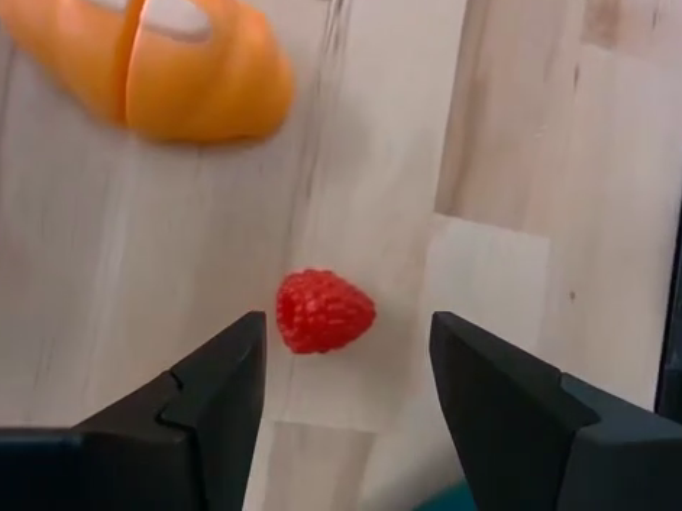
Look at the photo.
width across the red berry (inches):
1.1
depth at the orange toy (inches):
4.1
